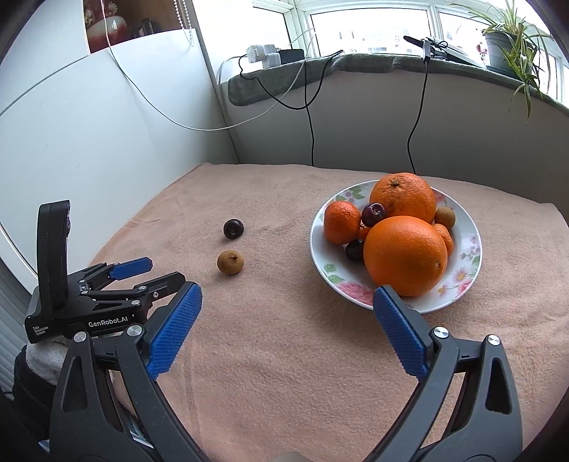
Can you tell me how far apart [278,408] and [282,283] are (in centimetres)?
12.4

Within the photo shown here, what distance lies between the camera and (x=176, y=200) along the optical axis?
0.41 metres

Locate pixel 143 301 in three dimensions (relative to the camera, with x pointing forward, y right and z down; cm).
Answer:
(13.6, -11.0, 6.0)

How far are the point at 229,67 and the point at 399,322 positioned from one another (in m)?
0.69

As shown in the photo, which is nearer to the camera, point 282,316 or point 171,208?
point 282,316

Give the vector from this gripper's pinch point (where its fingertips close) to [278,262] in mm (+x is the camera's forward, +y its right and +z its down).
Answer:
(109, -8, 5)

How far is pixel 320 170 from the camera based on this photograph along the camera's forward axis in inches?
14.66

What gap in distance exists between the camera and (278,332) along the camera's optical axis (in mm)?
173

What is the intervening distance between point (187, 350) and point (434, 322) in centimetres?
22.6

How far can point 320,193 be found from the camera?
316 mm

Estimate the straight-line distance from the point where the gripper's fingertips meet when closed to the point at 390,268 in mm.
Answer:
75

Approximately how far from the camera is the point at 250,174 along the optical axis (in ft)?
1.36

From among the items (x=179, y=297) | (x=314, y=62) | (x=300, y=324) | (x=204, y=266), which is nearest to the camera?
(x=179, y=297)

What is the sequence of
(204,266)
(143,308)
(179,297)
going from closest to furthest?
(179,297) < (143,308) < (204,266)

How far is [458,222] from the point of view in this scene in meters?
0.18

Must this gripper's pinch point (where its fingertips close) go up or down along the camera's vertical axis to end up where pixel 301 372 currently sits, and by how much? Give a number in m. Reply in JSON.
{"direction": "down", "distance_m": 0.078}

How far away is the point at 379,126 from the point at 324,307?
1.266 ft

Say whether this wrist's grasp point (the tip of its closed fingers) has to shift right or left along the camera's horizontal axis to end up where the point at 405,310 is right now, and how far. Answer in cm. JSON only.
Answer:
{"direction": "right", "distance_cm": 5.2}

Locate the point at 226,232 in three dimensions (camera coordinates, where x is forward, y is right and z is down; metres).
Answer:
(0.282, -0.078, 0.010)

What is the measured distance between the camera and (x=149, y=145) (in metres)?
0.39

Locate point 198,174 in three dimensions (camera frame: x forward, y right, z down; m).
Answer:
(0.483, -0.207, -0.120)

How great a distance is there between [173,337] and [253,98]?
55.1 cm

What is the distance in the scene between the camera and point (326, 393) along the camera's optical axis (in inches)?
4.84

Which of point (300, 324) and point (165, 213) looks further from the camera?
point (165, 213)

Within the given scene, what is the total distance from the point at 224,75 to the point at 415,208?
1.969ft

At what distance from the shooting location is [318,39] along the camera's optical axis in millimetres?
884

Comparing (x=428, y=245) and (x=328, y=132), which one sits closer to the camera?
(x=428, y=245)
